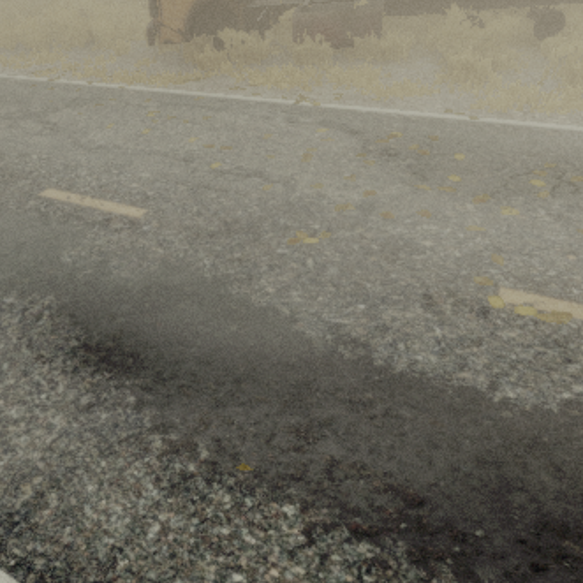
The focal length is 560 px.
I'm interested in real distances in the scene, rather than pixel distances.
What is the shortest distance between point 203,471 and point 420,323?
2.02 m

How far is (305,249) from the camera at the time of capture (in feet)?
17.4

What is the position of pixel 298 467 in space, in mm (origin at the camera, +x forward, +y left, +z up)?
(3472, -30, -1102)

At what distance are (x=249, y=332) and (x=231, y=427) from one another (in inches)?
36.7

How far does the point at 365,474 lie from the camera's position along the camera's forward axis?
135 inches

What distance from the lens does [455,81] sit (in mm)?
9236

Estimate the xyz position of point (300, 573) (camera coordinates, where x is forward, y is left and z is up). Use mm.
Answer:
(2962, -40, -1523)

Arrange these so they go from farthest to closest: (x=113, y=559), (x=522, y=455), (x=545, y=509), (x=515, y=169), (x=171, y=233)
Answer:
(x=515, y=169), (x=171, y=233), (x=522, y=455), (x=545, y=509), (x=113, y=559)

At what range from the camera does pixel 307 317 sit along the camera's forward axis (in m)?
4.55

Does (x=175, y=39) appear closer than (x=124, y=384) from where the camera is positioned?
No

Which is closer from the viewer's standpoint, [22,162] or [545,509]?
[545,509]

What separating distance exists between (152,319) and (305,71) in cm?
667

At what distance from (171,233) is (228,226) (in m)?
0.57

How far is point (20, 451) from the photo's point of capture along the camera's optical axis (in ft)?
11.7

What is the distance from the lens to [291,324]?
4489mm

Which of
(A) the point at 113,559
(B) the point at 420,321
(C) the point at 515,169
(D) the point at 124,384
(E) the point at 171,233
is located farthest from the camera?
(C) the point at 515,169

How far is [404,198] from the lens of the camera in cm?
602

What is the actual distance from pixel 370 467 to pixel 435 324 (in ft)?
4.60

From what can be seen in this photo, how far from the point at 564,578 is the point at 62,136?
24.9 feet

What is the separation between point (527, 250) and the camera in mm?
5208

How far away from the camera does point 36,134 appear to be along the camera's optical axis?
7910mm

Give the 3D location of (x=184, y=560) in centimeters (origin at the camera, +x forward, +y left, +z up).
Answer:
(300, 61, -152)
